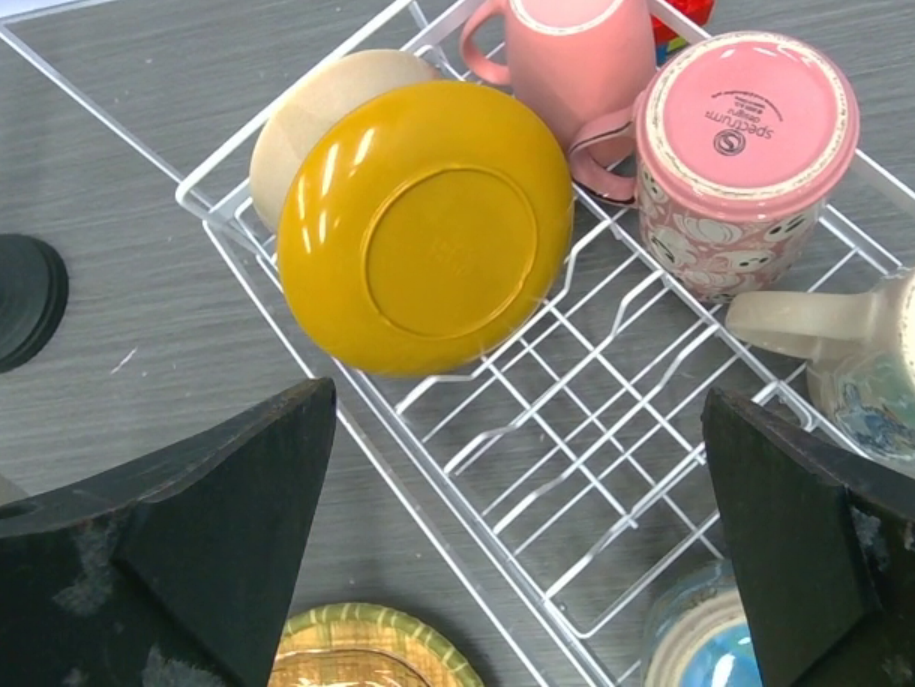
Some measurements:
Prompt: Which is farther from the tips of the gripper's fingers, the upturned pink patterned mug or the beige bowl near <324, 102>?
Response: beige bowl

Prompt: Pretend the robot grabs the blue-lined cup and brings it to the upright yellow plate near <425, 227>. Does the gripper carry it left or right in the frame?
Response: left

Prompt: Which direction on screen, down or up, brings the blue-lined cup to the upright yellow plate near <425, 227>?
Response: up

